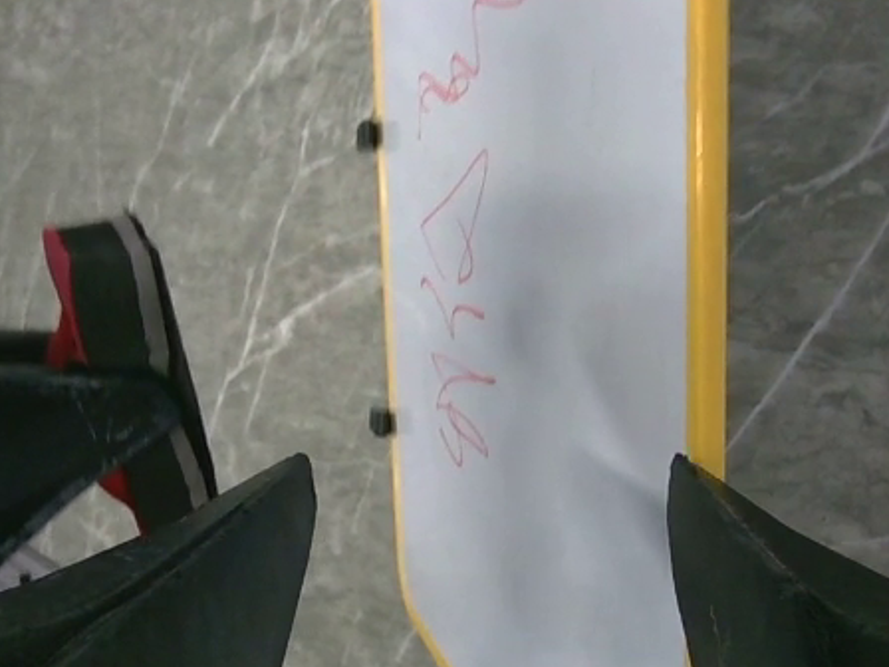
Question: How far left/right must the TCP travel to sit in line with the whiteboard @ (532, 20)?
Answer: Right 0.9 centimeters.

